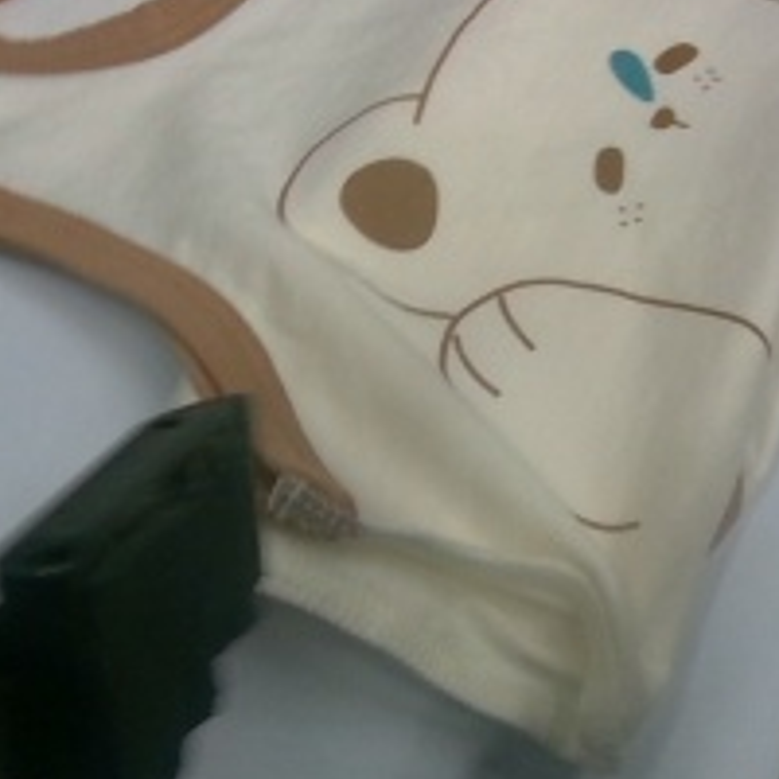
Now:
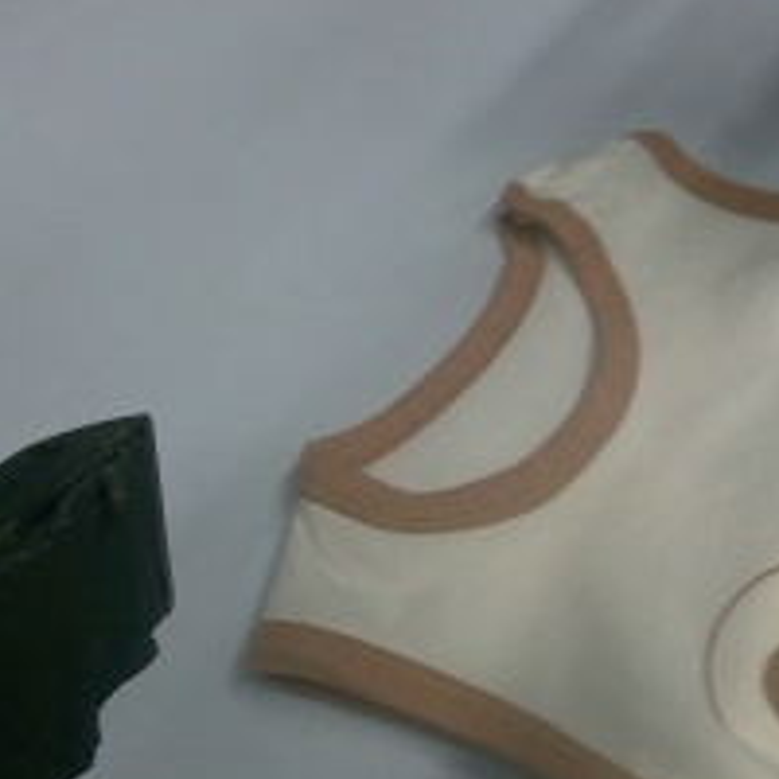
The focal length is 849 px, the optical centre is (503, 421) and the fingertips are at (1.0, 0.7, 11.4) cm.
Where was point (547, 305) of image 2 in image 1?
out of view
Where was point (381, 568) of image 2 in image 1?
out of view
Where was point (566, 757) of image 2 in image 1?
[100, 243]
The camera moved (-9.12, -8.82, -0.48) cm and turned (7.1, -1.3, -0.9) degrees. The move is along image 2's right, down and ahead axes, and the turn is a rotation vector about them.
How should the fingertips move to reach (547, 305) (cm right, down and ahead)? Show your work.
In image 1: out of view, so can't triangulate
Depth ≈ 25.8 cm
Right of the camera = (x - centre x) * depth / focal length = (547 - 503) * 25.8 / 849 = 1.3 cm
Down from the camera = (y - centre y) * depth / focal length = (305 - 421) * 25.8 / 849 = -3.5 cm
From the fingertips = (right, down, depth) - fingertips = (1.3, -3.5, 25.8) - (1.0, 0.7, 11.4) = (0.3, -4.2, 14.4) cm
Between the fingers? no
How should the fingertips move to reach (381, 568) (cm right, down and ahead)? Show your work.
In image 1: out of view, so can't triangulate
Depth ≈ 20.9 cm
Right of the camera = (x - centre x) * depth / focal length = (381 - 503) * 20.9 / 849 = -3.0 cm
Down from the camera = (y - centre y) * depth / focal length = (568 - 421) * 20.9 / 849 = 3.6 cm
From the fingertips = (right, down, depth) - fingertips = (-3.0, 3.6, 20.9) - (1.0, 0.7, 11.4) = (-4.0, 2.9, 9.5) cm
Between the fingers? no
